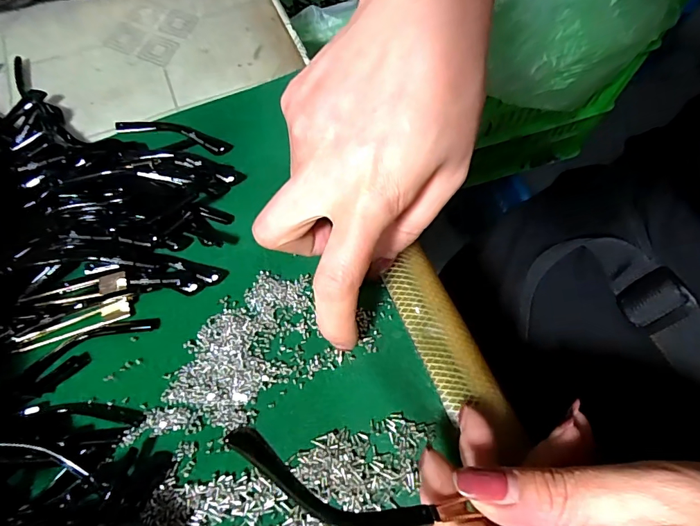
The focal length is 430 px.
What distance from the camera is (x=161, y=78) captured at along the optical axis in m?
0.290

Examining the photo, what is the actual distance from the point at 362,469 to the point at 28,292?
18.8 centimetres

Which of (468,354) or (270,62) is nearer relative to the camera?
(468,354)

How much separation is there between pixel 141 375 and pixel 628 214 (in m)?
0.327

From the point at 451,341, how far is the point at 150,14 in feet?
1.045

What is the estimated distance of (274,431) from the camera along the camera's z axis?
19.6 centimetres

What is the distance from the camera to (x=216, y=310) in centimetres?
22.0

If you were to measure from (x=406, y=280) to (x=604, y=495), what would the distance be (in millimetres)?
121

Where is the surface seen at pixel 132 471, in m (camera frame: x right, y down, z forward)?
(-0.097, 0.093, 0.190)

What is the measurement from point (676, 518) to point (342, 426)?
0.123m

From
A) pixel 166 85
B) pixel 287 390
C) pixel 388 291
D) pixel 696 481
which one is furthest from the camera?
pixel 166 85

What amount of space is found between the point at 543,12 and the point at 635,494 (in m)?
0.445

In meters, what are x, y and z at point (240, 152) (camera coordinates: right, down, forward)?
(-0.068, -0.069, 0.264)

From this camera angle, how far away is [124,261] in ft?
0.736

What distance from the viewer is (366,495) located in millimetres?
184

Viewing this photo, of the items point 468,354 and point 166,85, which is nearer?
point 468,354

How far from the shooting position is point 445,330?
21.5 centimetres

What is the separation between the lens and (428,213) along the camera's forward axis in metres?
0.201

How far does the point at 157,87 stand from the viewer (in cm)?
28.6

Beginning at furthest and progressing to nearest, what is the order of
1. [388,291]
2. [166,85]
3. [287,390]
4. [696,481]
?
[166,85] > [388,291] > [287,390] > [696,481]

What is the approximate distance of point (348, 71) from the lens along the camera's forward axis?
6.85 inches

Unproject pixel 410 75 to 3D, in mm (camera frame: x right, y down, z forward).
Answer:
(23, -72, 164)
